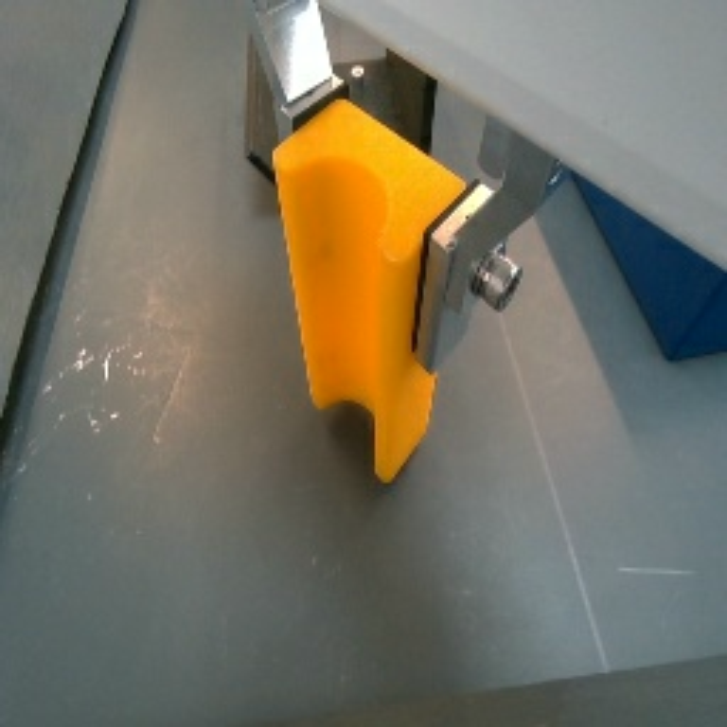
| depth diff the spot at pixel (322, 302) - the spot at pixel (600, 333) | -67 mm |
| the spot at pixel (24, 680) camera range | 166 mm |
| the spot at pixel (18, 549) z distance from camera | 187 mm |
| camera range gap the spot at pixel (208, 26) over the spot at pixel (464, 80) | 306 mm |
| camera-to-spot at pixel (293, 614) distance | 173 mm |
